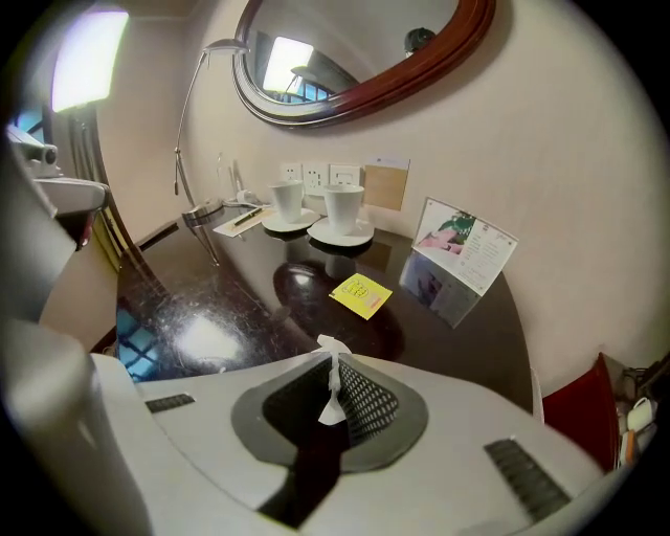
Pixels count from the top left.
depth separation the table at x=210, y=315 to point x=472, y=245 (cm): 3.0
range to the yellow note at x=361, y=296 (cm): 21.3
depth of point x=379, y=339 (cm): 16.5
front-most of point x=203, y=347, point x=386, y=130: point x=203, y=347
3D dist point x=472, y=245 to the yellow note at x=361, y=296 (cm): 20.4
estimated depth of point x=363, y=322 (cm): 18.3
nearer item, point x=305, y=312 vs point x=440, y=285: point x=305, y=312
